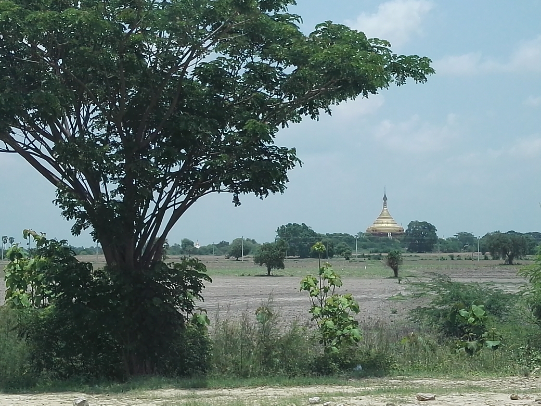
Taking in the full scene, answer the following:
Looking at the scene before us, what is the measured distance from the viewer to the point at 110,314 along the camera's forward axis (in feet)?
41.5

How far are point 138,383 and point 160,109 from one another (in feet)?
16.4

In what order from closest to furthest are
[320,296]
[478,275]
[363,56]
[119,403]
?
[119,403] < [363,56] < [320,296] < [478,275]

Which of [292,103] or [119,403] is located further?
[292,103]

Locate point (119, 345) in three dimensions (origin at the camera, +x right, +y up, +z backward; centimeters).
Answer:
(-280, -264, -1291)

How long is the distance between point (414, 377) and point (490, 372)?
1582 millimetres

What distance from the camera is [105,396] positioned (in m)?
11.1

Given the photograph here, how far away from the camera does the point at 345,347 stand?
45.4 ft

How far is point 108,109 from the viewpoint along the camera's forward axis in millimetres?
13336

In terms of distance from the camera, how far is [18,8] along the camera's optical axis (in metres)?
11.1

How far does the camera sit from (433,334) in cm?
1600

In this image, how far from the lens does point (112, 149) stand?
41.9 feet

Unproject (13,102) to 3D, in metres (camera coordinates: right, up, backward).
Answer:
(-4.31, 1.68, -11.70)

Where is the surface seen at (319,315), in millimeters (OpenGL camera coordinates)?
(981, -2271, -14055)

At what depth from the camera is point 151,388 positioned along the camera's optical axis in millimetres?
11641

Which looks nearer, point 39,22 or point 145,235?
point 39,22

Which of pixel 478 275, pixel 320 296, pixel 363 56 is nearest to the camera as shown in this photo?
pixel 363 56

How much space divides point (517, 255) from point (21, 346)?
219 feet

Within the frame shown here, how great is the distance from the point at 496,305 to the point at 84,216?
34.9ft

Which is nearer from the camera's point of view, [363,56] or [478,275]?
[363,56]

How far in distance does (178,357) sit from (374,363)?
153 inches

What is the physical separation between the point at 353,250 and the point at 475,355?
5272 centimetres

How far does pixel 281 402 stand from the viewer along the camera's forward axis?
32.9 feet
